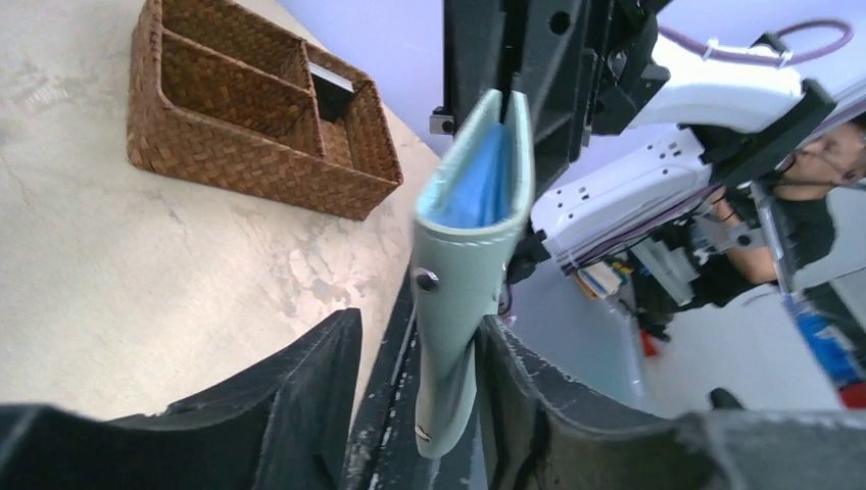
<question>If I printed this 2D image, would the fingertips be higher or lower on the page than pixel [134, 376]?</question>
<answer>higher</answer>
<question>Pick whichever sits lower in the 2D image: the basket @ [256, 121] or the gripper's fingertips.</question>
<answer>the gripper's fingertips</answer>
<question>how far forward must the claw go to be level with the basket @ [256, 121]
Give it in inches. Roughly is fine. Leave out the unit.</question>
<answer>14</answer>
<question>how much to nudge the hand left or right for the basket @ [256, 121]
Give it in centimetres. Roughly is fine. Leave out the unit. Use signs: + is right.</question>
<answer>-20</answer>
